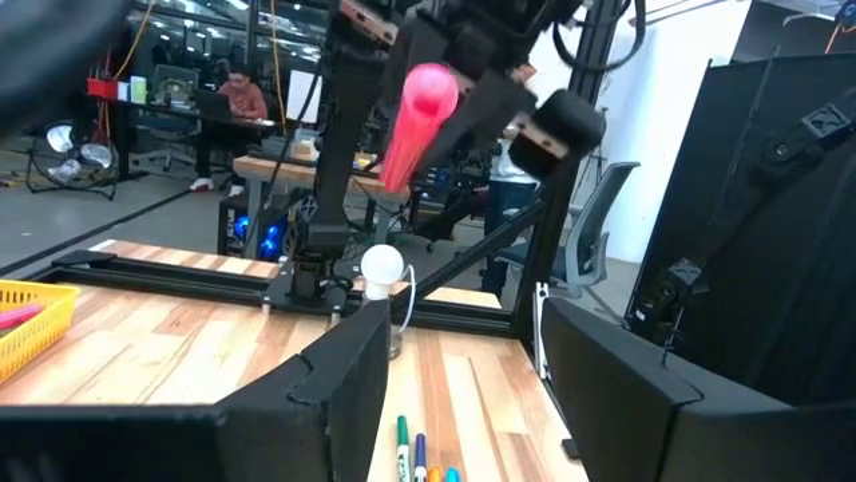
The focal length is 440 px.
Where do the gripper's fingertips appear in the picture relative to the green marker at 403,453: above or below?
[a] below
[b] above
[b]
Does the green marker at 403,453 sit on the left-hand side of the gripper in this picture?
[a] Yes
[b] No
[a]
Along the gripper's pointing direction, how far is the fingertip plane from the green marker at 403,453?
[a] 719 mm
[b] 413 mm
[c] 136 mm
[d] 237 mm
[d]
